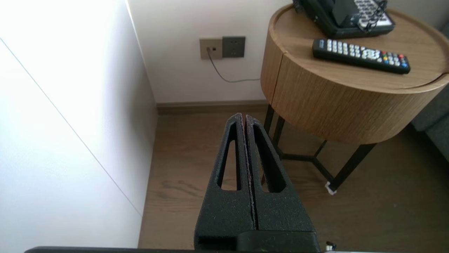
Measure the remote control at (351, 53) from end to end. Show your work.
Actual size ≈ 17.8 cm
Opposite edges: (312, 46), (409, 65)
Size in the image = √((409 − 312)² + (65 − 46)²) = 99 px
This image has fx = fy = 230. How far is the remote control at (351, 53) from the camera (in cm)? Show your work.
Distance from the camera = focal length × actual size / size in the image = 230 × 17.8 / 99 = 41.4 cm
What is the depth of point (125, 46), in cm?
66.8
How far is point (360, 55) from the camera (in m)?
0.434
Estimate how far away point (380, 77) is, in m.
0.423
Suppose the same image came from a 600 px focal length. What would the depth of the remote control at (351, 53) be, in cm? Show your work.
Distance from the camera = focal length × actual size / size in the image = 600 × 17.8 / 99 = 107.9 cm
